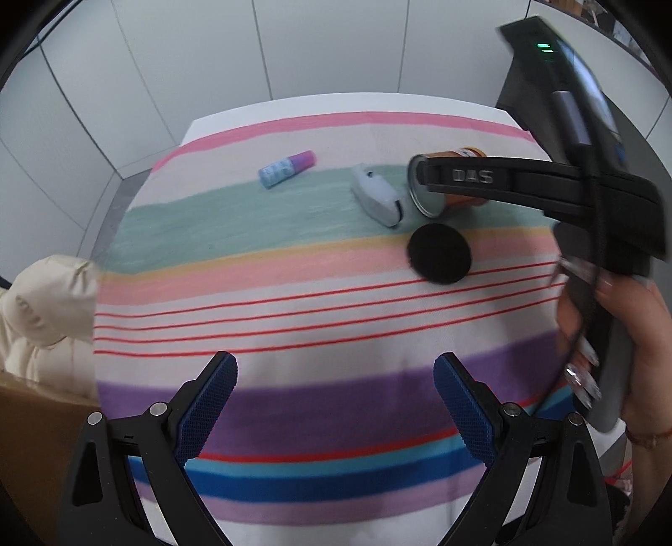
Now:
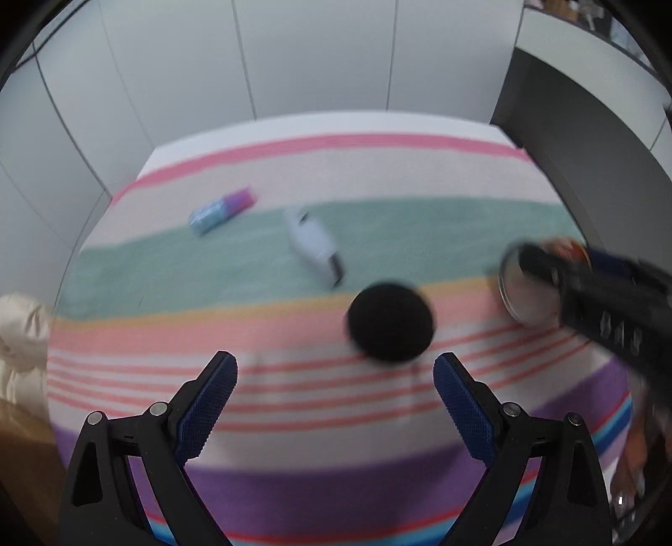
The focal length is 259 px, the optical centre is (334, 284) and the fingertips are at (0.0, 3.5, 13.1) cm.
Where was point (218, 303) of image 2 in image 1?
[294, 242]
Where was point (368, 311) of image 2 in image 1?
[423, 245]
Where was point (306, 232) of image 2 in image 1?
[374, 183]
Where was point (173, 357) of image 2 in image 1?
[250, 291]
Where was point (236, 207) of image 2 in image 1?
[301, 166]
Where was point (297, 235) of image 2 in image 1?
[365, 186]
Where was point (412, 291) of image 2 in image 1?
[456, 231]
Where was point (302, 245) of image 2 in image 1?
[370, 193]
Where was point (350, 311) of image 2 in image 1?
[409, 245]
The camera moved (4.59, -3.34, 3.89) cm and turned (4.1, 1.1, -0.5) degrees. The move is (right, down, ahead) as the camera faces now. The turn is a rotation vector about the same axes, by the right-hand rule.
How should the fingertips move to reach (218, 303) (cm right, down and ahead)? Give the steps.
Same point in image 1: (294, 242)
Lens distortion: too large to triangulate
Depth: about 16.7 cm
Right of the camera: about -8.0 cm
Down from the camera: about 1.4 cm
From the fingertips = (right, down, depth) - fingertips = (-8.0, 1.4, 16.7) - (0.0, 3.5, 13.1) = (-8.0, -2.1, 3.6) cm
Would closing now pinch that exact spot? no
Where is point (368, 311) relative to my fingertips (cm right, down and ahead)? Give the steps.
Same point in image 1: (423, 245)
Lens distortion: too large to triangulate
Depth: about 15.4 cm
Right of the camera = (x - centre x) * depth / focal length = (368 - 334) * 15.4 / 259 = 2.0 cm
Down from the camera = (y - centre y) * depth / focal length = (311 - 284) * 15.4 / 259 = 1.6 cm
From the fingertips = (right, down, depth) - fingertips = (2.0, 1.6, 15.4) - (0.0, 3.5, 13.1) = (2.0, -1.9, 2.3) cm
Would closing now pinch that exact spot? no
